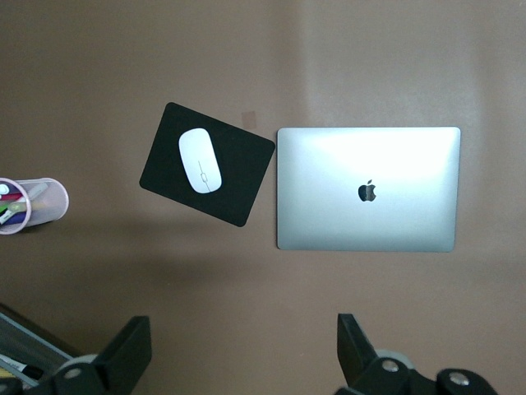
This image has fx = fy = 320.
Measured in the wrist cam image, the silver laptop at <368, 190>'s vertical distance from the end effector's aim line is 4.7 cm up.
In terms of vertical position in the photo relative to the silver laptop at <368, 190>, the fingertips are further down.
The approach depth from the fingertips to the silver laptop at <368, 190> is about 38.4 cm.
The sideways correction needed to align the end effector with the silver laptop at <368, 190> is 18.5 cm to the right.
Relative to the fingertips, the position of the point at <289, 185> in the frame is higher.
